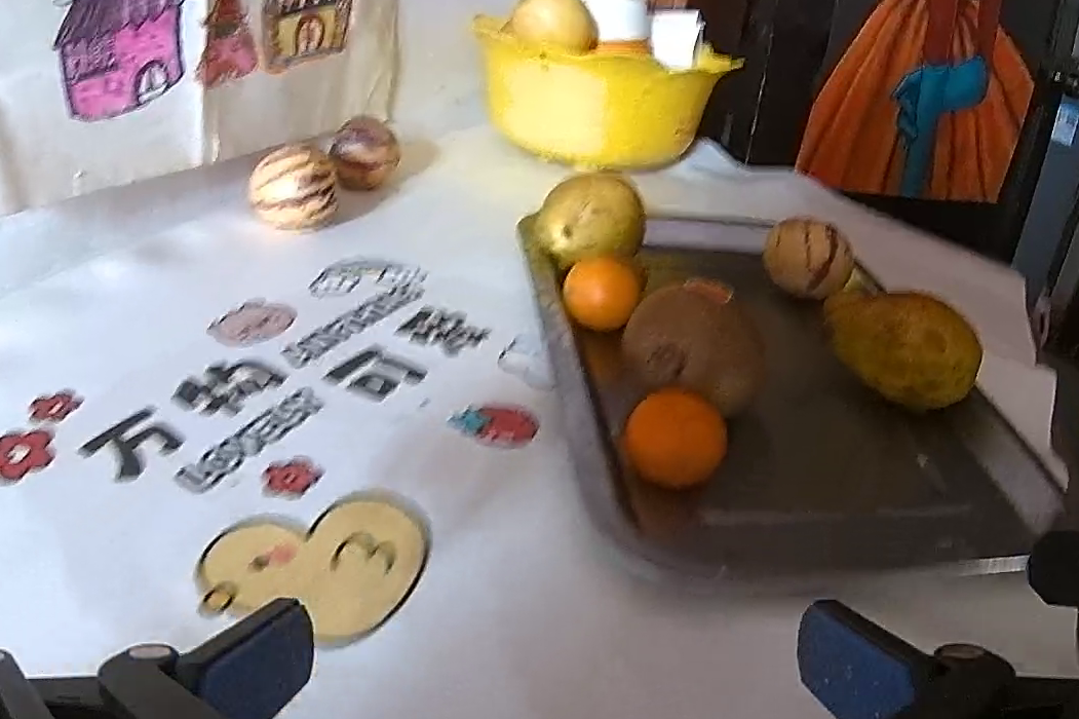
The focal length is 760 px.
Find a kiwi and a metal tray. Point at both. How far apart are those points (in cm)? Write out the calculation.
Kiwi: pixel (693, 337), depth ~ 27.1 cm
Metal tray: pixel (836, 486), depth ~ 27.5 cm
Gap across the image ~ 7.9 cm
Depth gap = 27.5 - 27.1 = 0.4 cm
Straight-line distance = sqrt(gap across the image**2 + depth gap**2) = sqrt(7.9**2 + 0.4**2) = 7.9 cm
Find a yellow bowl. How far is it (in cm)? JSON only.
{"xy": [590, 110], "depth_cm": 51.4}
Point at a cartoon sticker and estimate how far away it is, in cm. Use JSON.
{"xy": [351, 569], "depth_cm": 21.2}
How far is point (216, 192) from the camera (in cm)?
41.5
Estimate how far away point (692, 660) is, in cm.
20.0
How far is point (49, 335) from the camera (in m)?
0.287
